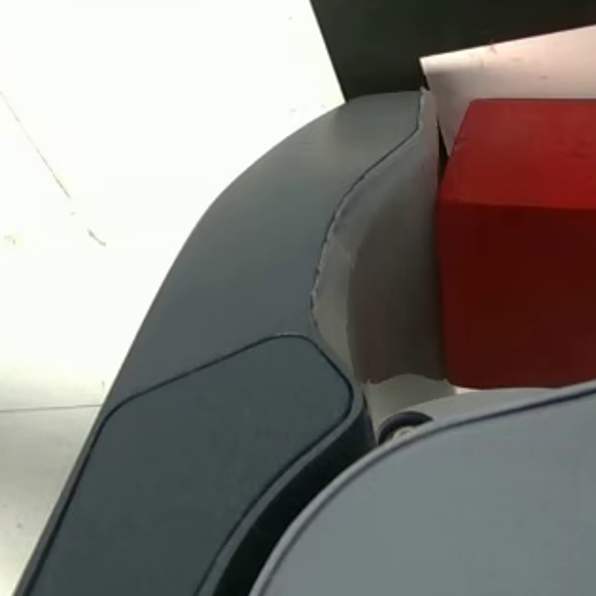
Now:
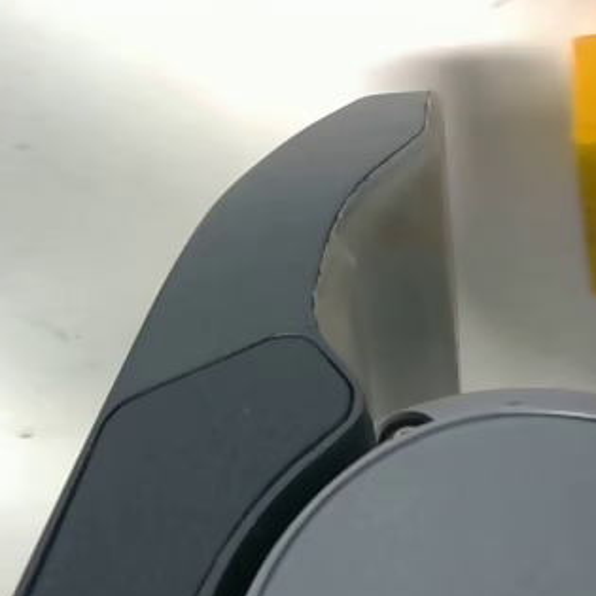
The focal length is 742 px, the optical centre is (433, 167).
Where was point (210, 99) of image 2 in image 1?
hidden
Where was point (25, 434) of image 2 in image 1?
out of view
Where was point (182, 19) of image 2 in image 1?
hidden
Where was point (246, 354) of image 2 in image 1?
on the gripper
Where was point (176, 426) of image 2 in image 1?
on the gripper
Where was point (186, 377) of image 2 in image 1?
on the gripper
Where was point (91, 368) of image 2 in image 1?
out of view
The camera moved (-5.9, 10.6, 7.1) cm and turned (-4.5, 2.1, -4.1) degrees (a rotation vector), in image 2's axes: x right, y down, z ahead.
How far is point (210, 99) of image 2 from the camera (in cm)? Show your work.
In image 1: hidden, so can't triangulate
Estimated depth ≈ 18.4 cm
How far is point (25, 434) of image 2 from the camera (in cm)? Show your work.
In image 1: out of view, so can't triangulate
Estimated depth ≈ 29.7 cm
